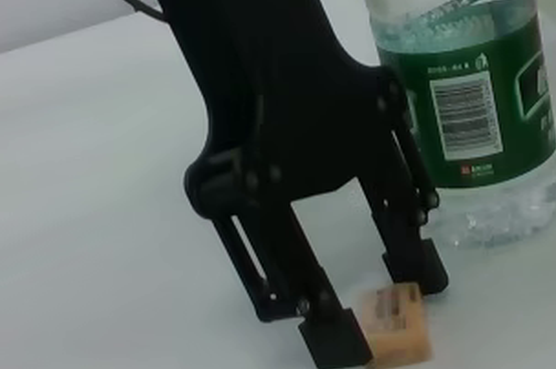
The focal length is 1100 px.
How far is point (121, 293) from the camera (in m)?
0.44
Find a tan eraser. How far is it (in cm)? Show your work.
Location: (399, 324)
Opposite edges: (363, 331), (426, 320)
Apparent size = √((426 - 363)² + (331 - 320)²) = 64 px
Actual size ≈ 2.1 cm
Depth = focal length · actual size / apparent size = 1100 · 2.1 / 64 = 36.1 cm
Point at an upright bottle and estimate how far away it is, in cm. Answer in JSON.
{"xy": [463, 55], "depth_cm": 37.7}
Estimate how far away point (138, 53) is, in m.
0.76
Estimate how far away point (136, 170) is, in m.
0.56
